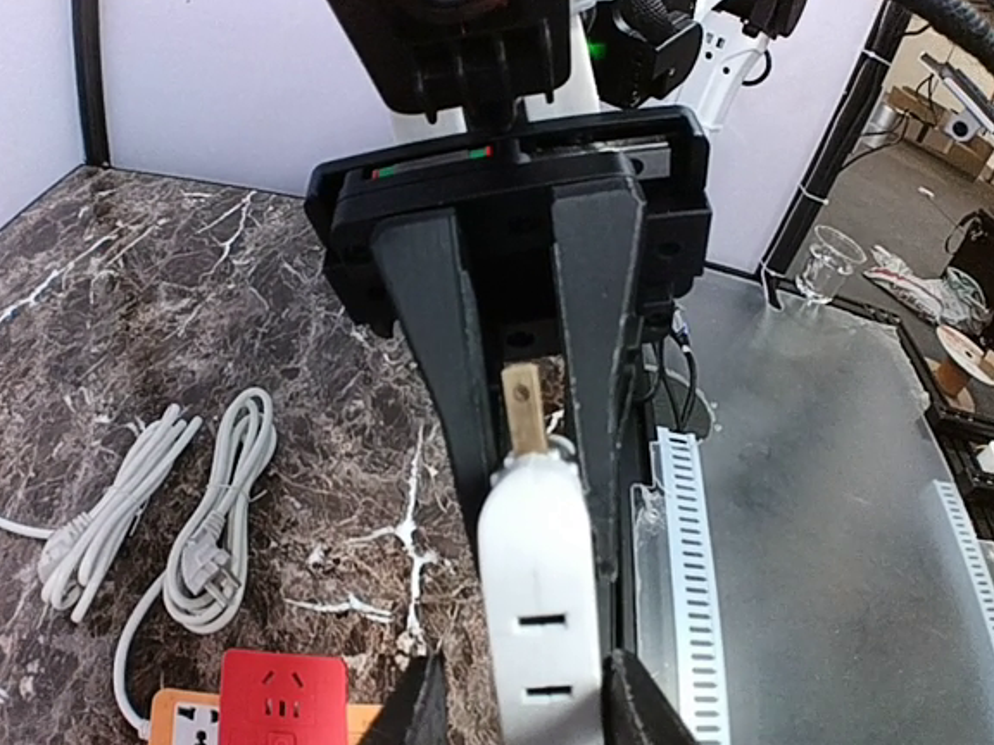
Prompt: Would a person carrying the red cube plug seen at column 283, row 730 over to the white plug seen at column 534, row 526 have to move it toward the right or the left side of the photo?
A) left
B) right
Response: B)

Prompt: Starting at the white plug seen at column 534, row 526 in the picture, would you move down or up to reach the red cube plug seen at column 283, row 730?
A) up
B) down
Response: B)

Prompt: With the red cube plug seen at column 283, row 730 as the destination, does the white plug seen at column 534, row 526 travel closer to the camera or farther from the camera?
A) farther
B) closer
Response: A)

